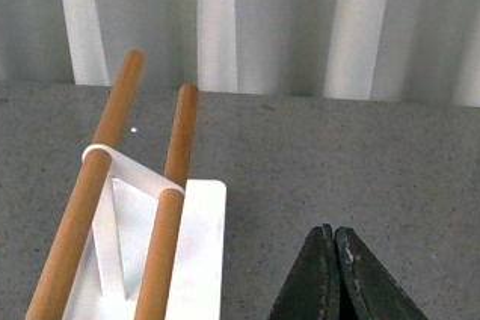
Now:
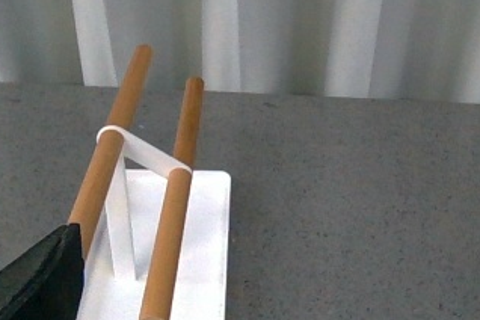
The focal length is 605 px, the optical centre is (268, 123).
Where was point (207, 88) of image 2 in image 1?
[202, 89]
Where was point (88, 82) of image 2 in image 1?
[79, 80]
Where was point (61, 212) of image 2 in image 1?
[48, 224]
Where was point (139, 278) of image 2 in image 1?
[129, 299]
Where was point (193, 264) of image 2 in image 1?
[186, 283]
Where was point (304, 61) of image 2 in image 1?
[303, 61]
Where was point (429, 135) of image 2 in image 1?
[432, 141]
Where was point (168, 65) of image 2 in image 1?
[162, 64]
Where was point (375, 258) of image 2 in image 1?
hidden
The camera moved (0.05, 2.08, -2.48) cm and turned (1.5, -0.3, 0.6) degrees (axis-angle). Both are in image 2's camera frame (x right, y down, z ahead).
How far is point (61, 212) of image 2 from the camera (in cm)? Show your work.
Same point in image 1: (48, 224)
Lens distortion: small
With the camera's turn undone = (48, 224) rotated by (-1.5, 0.3, -0.6) degrees = (52, 242)
Disparity in y = 242 − 212 = 30 px
Pixels from centre = 242 − 123 = 119 px
Depth = (focal length × move down − pixels from centre × move ahead) ÷ disparity = (605 × 2.08 − 119 × (-2.48)) ÷ 30 = (1258.4 − (-295.12)) ÷ 30 = 1553.52 ÷ 30 = 51.8 cm
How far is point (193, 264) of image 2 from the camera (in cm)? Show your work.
Same point in image 1: (186, 283)
Lens distortion: small
With the camera's turn undone = (186, 283) rotated by (-1.5, 0.3, -0.6) degrees = (190, 301)
Disparity in y = 301 − 264 = 37 px
Pixels from centre = 301 − 123 = 178 px
Depth = (focal length × move down − pixels from centre × move ahead) ÷ disparity = (605 × 2.08 − 178 × (-2.48)) ÷ 37 = (1258.4 − (-441.44)) ÷ 37 = 1699.84 ÷ 37 = 45.9 cm
